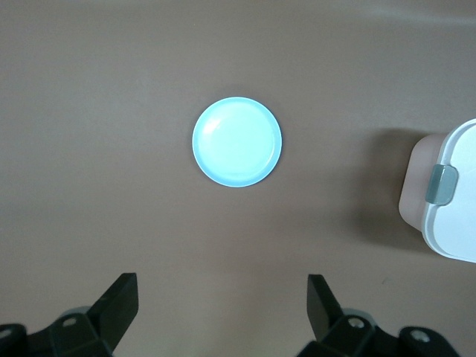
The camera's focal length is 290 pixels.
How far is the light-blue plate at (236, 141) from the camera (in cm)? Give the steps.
Actual size ≈ 18.4 cm
Edge pixels: (237, 97), (237, 187)
Size in pixels = 187 - 97 = 90 px
Distance from the camera = focal length × actual size / size in pixels = 290 × 18.4 / 90 = 59.3 cm
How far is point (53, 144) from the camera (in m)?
0.63
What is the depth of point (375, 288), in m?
0.65
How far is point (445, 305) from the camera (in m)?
0.65
